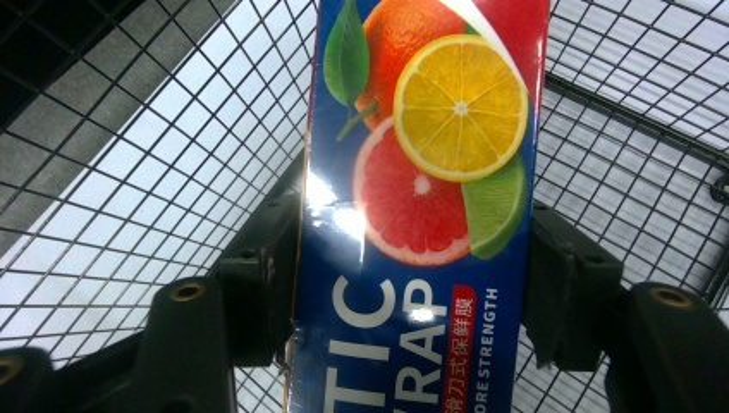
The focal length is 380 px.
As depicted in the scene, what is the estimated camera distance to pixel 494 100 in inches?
2.87

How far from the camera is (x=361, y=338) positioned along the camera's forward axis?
2.90 inches

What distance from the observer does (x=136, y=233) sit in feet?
0.723

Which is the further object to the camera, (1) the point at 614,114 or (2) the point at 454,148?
(1) the point at 614,114

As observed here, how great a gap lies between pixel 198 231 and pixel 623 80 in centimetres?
25.0

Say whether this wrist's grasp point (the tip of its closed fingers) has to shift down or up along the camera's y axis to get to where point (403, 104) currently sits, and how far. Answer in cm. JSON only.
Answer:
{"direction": "up", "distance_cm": 2.7}

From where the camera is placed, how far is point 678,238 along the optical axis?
0.178m

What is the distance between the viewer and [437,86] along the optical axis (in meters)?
0.073

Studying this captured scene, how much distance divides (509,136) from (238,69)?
0.698 ft

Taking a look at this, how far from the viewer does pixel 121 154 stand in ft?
0.774

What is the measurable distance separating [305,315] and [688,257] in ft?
0.630

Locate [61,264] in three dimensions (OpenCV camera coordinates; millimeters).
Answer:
(-177, 34, 216)

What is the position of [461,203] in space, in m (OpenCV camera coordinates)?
(0.019, 0.000, 0.073)

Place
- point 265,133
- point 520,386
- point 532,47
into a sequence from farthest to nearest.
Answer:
point 265,133 > point 520,386 > point 532,47

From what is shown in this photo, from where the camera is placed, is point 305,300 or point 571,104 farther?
point 571,104

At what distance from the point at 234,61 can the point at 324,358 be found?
222 mm

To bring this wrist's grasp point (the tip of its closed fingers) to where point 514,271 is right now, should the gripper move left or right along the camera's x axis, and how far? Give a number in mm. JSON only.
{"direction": "right", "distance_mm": 21}

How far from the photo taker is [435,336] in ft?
0.239

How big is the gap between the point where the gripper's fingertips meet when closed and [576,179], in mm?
131

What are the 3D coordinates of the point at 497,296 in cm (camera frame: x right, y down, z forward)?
(2.6, 1.8, 7.3)

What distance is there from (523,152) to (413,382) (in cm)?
5.0

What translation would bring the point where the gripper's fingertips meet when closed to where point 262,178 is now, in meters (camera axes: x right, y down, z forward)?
(-0.068, -0.023, 0.105)

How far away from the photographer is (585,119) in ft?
0.654

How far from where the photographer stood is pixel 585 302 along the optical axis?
6.3 centimetres

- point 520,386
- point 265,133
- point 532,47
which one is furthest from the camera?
point 265,133
